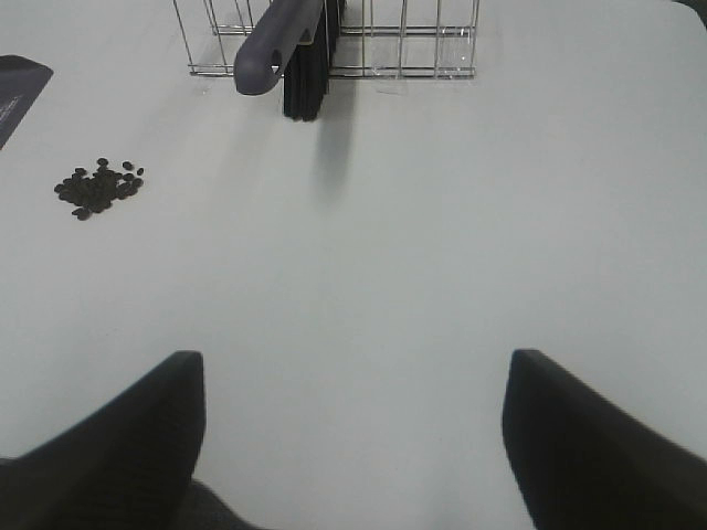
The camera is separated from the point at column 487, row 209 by 18 inches.
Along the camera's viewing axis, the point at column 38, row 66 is 24 inches out.
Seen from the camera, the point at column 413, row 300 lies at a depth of 16 inches.
